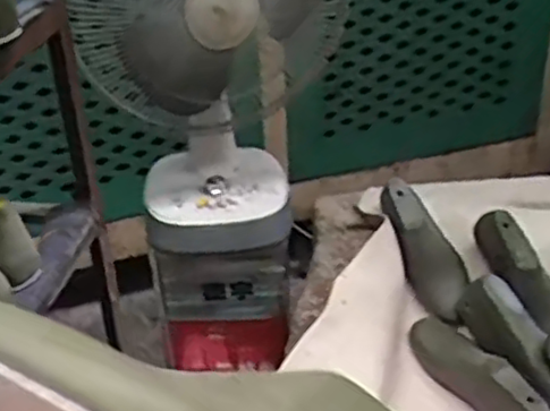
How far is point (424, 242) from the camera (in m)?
1.260
